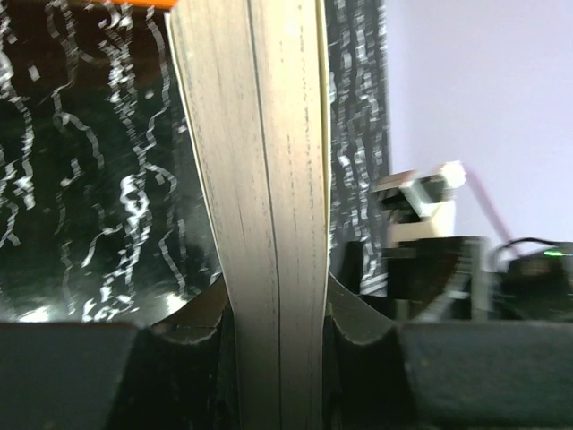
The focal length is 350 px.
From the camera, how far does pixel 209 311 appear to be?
85mm

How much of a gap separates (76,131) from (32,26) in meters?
0.091

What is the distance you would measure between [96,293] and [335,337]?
33.1cm

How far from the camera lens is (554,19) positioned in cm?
58.0

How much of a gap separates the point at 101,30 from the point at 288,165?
36.8cm

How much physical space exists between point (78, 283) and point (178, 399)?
329mm

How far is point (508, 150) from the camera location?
63.6cm

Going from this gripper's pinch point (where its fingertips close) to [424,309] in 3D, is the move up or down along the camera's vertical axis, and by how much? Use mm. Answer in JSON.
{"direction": "down", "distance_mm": 40}

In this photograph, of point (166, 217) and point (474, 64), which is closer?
point (166, 217)

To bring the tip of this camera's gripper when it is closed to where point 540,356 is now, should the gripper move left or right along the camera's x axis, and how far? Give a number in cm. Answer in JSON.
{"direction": "right", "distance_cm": 2.5}

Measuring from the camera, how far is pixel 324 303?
0.084 meters

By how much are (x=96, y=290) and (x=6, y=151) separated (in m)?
0.142

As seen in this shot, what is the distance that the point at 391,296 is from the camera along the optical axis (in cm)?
30.6

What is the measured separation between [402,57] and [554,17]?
263 millimetres

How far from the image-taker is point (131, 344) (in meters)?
0.034

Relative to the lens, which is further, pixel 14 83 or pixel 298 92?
pixel 14 83

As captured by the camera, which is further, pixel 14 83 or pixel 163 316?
pixel 163 316

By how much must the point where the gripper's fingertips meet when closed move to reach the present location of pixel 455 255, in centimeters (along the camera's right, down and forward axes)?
(11.7, 0.6, 8.9)

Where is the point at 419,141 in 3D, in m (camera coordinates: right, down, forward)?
(0.281, -0.165, 0.743)

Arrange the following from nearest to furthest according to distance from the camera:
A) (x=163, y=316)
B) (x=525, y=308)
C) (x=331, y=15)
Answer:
1. (x=525, y=308)
2. (x=163, y=316)
3. (x=331, y=15)

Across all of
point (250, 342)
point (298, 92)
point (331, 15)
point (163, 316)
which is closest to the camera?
point (298, 92)

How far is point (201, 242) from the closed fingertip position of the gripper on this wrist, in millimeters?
289

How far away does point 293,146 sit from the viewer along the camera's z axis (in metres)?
0.068

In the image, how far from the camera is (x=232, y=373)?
0.078 meters

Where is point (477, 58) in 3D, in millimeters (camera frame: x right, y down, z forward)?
(362, -304, 659)

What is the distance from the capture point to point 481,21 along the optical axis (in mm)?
650

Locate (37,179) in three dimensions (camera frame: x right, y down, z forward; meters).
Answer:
(-0.217, -0.034, 0.300)
